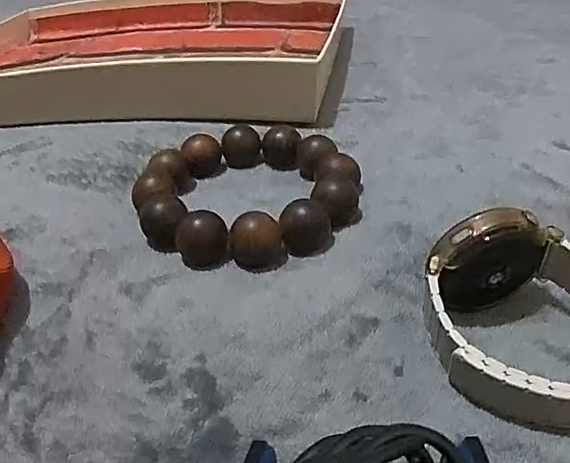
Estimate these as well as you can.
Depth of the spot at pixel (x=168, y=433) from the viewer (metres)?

Roughly 0.138 metres.

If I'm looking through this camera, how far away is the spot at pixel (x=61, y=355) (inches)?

Its depth is about 6.3 inches.

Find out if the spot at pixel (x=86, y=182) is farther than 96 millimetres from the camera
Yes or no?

Yes.

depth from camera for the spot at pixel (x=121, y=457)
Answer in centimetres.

It's 13.1 centimetres away.

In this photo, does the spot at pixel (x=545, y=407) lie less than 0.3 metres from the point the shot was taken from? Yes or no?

Yes.

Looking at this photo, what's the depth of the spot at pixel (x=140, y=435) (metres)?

I'd say 0.137 metres.

